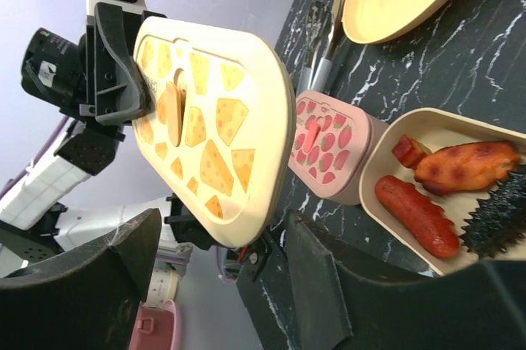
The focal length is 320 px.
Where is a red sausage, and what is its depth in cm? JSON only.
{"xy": [405, 202], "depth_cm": 26.3}
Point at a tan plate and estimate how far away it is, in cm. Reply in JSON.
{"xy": [377, 20], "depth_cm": 40.6}
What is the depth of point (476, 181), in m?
0.227
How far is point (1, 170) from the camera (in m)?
0.718
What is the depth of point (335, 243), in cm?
9.8
